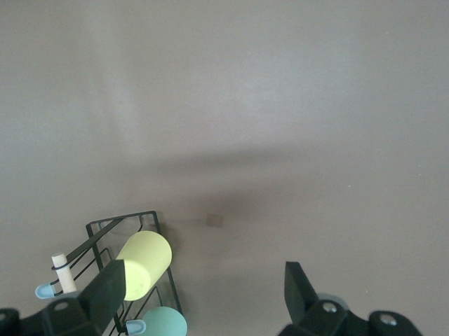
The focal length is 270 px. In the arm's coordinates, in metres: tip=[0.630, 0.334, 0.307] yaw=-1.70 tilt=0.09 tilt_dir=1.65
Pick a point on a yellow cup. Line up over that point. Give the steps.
Yellow cup: pixel (145, 253)
Where the gripper would land: (233, 179)
Error right in the image ≈ -0.117 m
Error up in the image ≈ -0.085 m
Image right, in the arm's axes = (cos(yaw), sin(yaw)) = (cos(-1.70), sin(-1.70)) = (-0.129, -0.992)
Image up, in the arm's axes = (-sin(yaw), cos(yaw)) = (0.992, -0.129)
Move = error right × image right + error up × image up = -0.117 × (-0.129, -0.992) + (-0.085) × (0.992, -0.129) = (-0.069, 0.127) m
Target = tip + move = (0.630, 0.334) + (-0.069, 0.127) = (0.561, 0.461) m
Length of the move = √((-0.069)² + 0.127²) = 0.145 m
Lined up already (within 0.02 m)? 0.145 ≥ 0.02, so no
